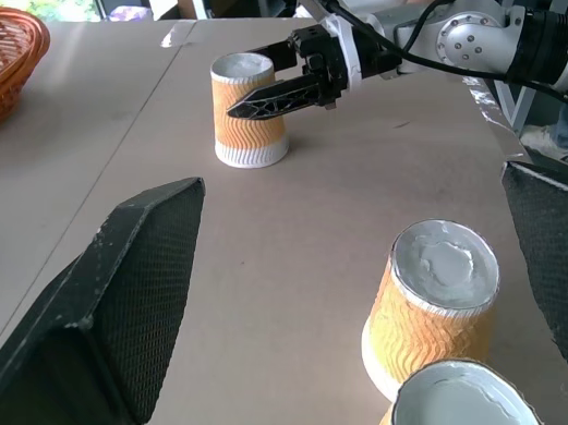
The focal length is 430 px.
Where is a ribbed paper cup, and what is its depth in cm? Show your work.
Position in the image: (431, 315)
Edges: (377, 295), (490, 335)
Size in the image = √((490 − 377)² + (335 − 295)²) = 120 px
Real size ≈ 5.5 cm
Distance = focal length × real size ÷ size in the image = 430 × 5.5 ÷ 120 = 19.7 cm
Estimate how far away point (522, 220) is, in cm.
9.3
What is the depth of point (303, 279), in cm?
29.3
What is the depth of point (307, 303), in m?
0.28
